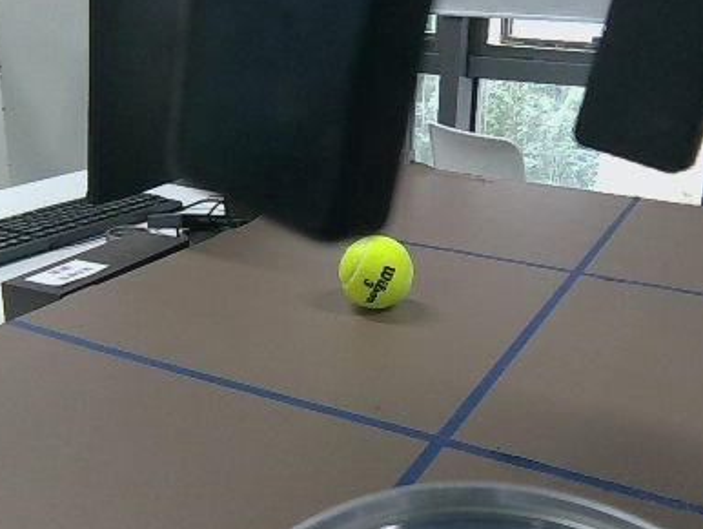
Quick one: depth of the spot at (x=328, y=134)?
around 7.6 centimeters
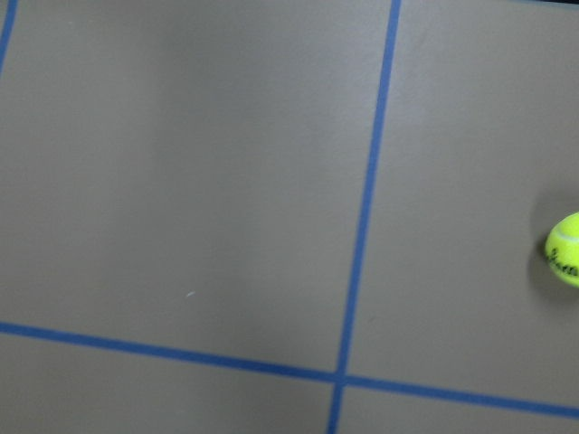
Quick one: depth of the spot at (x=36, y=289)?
around 40.4 centimeters
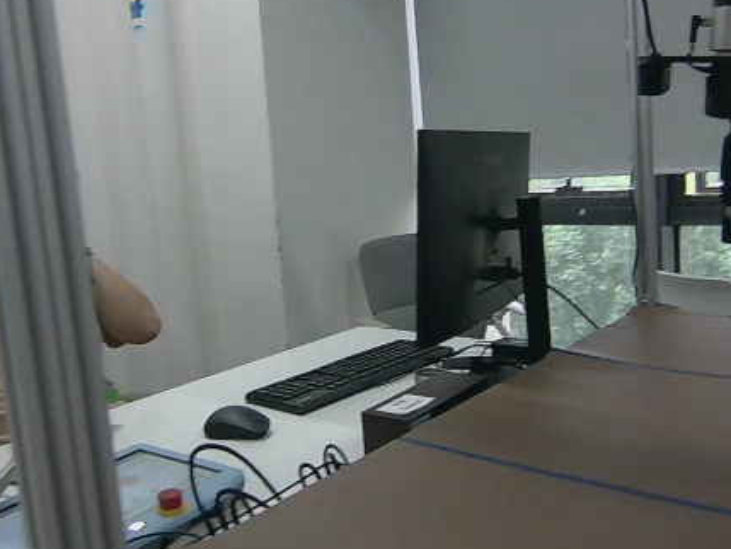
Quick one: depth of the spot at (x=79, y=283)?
around 51.1 centimeters
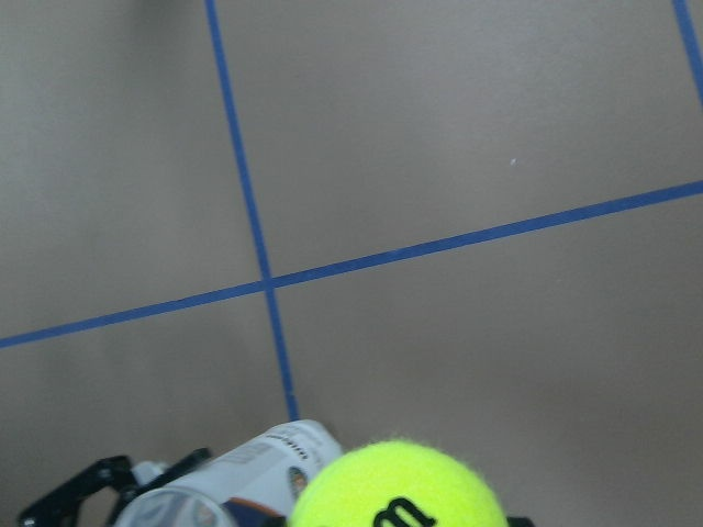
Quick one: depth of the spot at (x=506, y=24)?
around 43.7 centimeters
